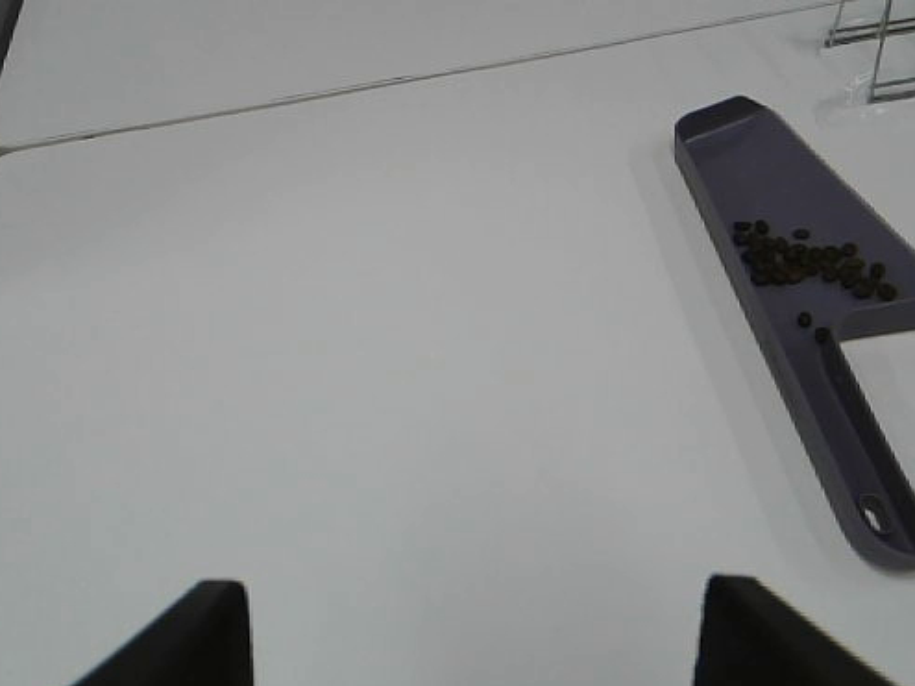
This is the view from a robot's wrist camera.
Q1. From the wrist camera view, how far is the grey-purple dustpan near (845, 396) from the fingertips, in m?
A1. 0.375 m

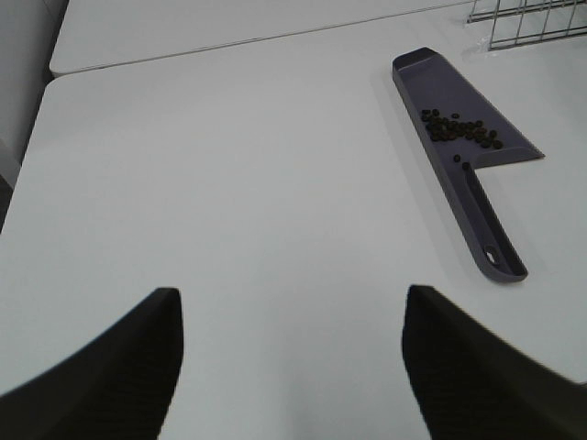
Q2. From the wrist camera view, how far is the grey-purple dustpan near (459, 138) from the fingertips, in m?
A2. 0.441 m

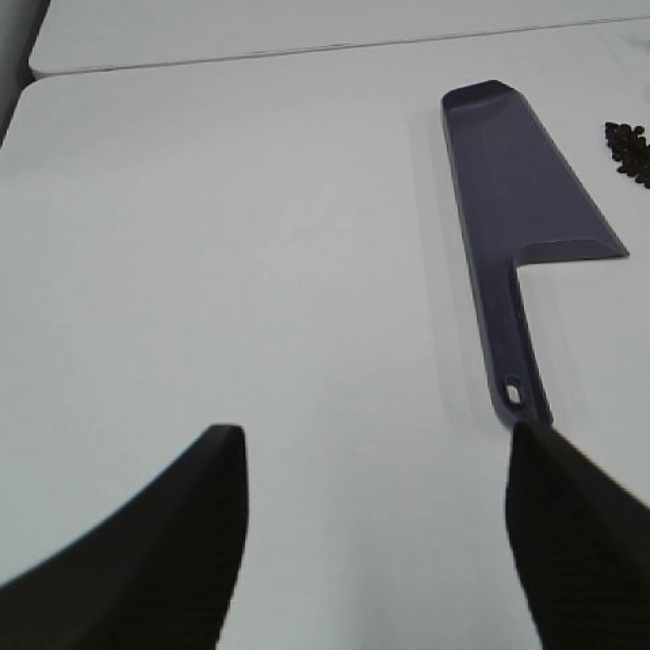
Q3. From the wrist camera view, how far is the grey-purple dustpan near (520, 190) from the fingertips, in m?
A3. 0.437 m

